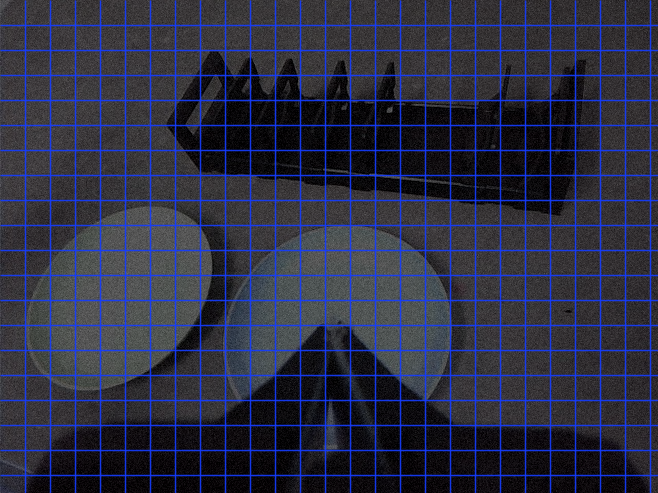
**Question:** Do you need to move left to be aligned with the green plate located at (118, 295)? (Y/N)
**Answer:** Y

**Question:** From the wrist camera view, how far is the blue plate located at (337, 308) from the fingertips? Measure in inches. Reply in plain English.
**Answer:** Estimated at 12.3 in.

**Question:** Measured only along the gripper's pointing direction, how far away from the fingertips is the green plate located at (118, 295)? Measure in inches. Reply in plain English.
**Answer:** About 13.3 in.

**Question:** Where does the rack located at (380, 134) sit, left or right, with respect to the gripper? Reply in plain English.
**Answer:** Pretty sure it's right.

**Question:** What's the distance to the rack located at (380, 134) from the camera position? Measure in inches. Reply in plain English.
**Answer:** Around 20.6 in.

